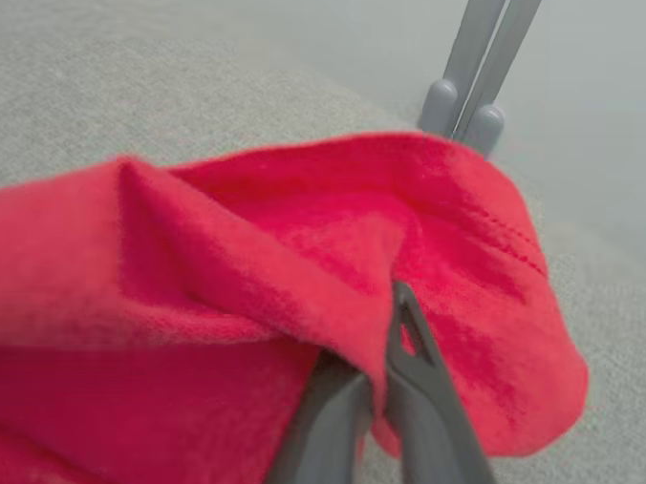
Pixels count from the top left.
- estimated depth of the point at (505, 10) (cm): 50
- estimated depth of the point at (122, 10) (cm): 34
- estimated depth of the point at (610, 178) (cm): 52
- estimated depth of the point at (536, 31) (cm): 49
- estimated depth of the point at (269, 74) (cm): 32
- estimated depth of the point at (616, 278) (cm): 26
